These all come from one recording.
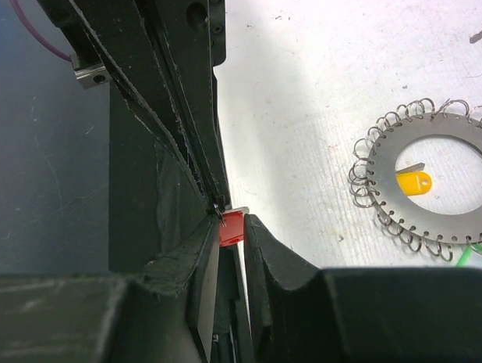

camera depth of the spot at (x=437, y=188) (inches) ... 12.0
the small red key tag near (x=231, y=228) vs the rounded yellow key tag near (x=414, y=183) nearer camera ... small red key tag
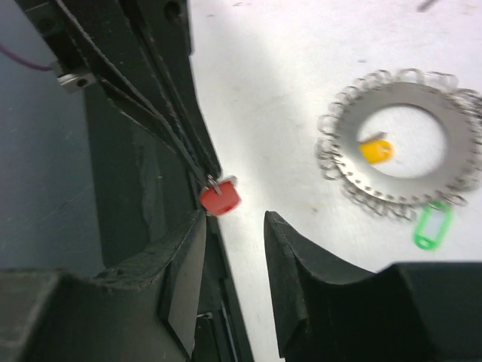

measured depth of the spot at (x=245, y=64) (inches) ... 15.5
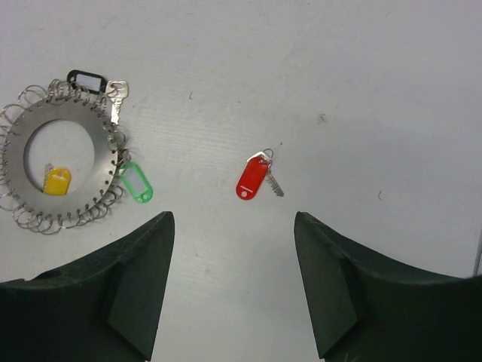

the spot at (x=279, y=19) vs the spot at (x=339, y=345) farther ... spot at (x=279, y=19)
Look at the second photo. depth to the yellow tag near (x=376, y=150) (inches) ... 12.4
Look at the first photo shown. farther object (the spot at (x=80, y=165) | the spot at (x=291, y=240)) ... spot at (x=80, y=165)
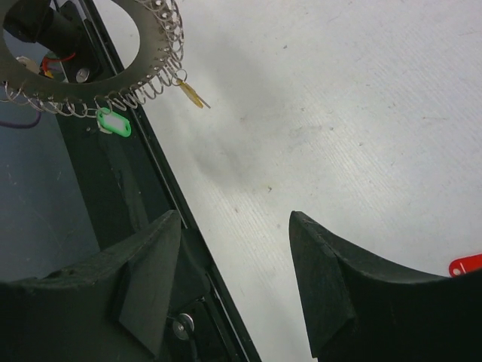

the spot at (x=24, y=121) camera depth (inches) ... 22.1
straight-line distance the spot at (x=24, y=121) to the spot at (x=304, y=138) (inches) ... 21.1
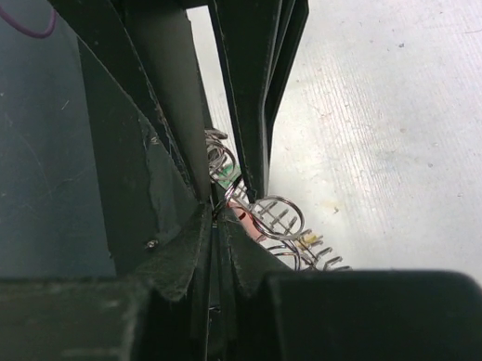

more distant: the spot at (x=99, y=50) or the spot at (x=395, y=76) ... spot at (x=395, y=76)
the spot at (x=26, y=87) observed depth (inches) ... 19.5
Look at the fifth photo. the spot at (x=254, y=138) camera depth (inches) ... 4.6
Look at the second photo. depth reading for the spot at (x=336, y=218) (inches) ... 12.2
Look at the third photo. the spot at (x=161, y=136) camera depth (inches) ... 12.8
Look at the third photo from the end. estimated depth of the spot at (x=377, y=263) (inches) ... 3.2
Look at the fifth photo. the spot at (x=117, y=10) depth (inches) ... 3.5
